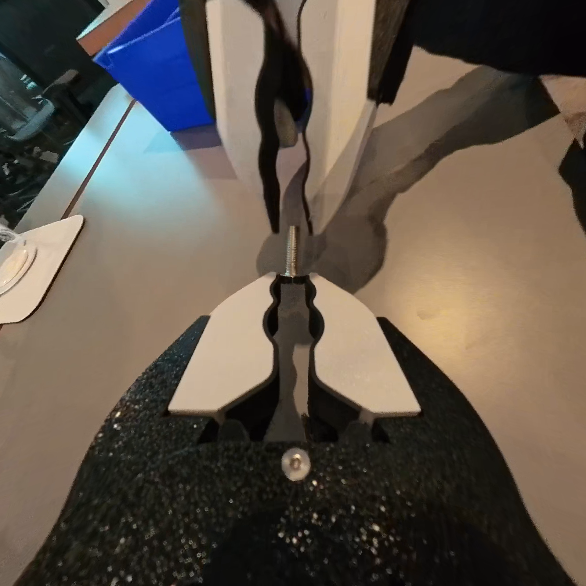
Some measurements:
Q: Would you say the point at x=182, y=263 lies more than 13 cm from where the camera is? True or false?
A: True.
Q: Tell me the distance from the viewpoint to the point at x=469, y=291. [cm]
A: The point at x=469, y=291 sits about 13.8 cm away.
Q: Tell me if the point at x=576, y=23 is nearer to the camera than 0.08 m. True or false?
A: False.
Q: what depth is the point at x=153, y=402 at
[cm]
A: I'd estimate 6.5 cm.
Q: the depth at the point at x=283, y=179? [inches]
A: 9.4 in from the camera.
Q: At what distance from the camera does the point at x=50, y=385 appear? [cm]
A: That's 23.4 cm.
